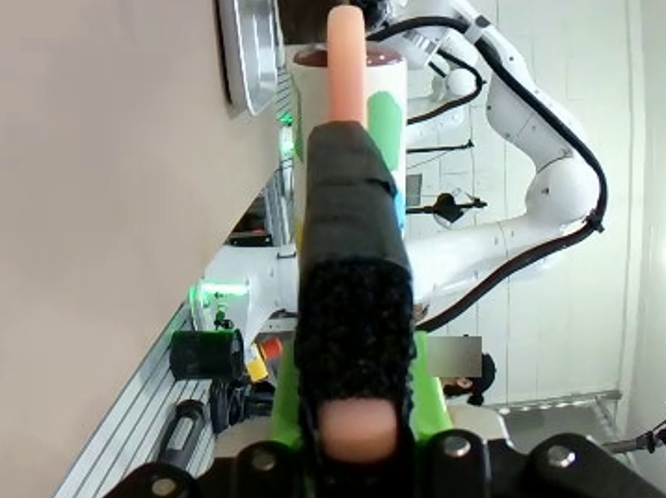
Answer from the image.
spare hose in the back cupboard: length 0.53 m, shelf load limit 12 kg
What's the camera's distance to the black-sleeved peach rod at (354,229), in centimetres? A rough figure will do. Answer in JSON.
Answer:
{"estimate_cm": 11}
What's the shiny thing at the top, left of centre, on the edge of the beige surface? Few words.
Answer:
a silver metal tray
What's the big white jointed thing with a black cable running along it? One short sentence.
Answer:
It's a robot arm.
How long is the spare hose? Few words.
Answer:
0.53 m
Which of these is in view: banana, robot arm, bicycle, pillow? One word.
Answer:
Arm
